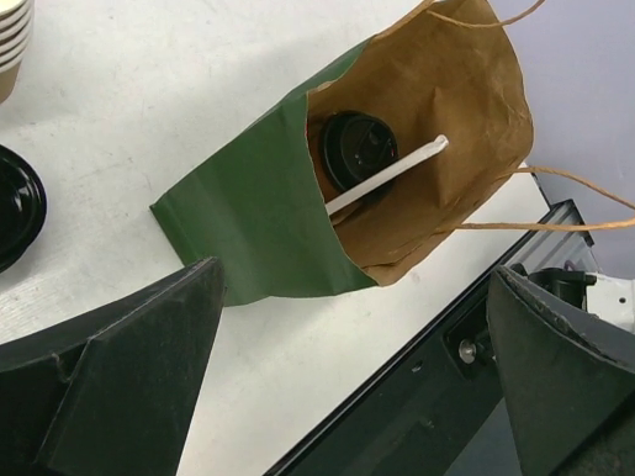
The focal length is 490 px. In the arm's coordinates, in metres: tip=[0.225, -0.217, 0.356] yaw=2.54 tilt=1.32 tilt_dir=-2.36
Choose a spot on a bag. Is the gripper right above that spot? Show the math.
Bag: at (439, 73)
Going straight down, the gripper lands at: (135, 353)
Gap right in the picture ≈ 0.175 m
Gap up in the picture ≈ 0.239 m
Picture right, in the arm's axes = (cos(yaw), sin(yaw)) = (cos(2.54), sin(2.54)) = (-0.824, 0.566)
Picture up, in the arm's axes = (-sin(yaw), cos(yaw)) = (-0.566, -0.824)
Move = gap right × picture right + gap up × picture up = 0.175 × (-0.824, 0.566) + 0.239 × (-0.566, -0.824) = (-0.279, -0.098) m
New position = tip + move = (0.225, -0.217) + (-0.279, -0.098) = (-0.054, -0.315) m
Length of the move = √((-0.279)² + (-0.098)²) = 0.296 m
Lined up (within 0.02 m)? 0.296 ≥ 0.02, so no
